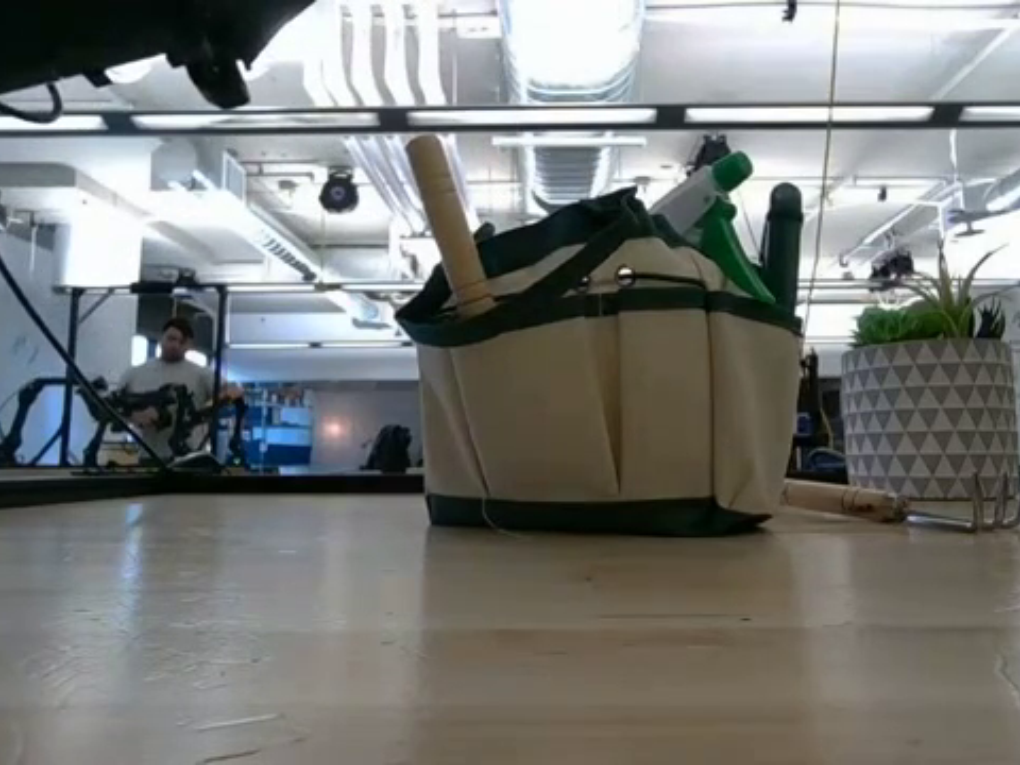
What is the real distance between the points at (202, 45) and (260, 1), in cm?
4.2
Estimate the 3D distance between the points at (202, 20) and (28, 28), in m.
0.089
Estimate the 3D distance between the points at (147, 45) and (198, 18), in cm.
4.8
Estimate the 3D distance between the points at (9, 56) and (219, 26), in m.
0.106
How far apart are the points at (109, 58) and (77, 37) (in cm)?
1.9
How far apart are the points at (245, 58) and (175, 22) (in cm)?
3.8
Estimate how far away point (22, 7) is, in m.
0.330
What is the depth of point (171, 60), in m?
0.384
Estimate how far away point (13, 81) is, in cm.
35.2
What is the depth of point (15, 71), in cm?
34.6
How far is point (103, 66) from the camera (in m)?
0.370
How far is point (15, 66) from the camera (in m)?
0.344
